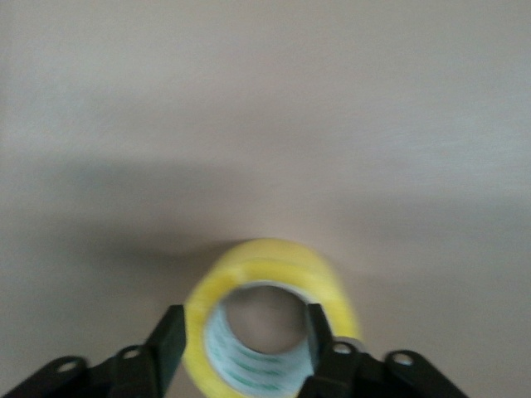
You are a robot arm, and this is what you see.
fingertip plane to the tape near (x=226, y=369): 4.2 centimetres
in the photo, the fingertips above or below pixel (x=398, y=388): Above
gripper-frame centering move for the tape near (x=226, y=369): Left by 1.6 centimetres and down by 5.8 centimetres
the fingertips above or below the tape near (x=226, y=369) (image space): Above
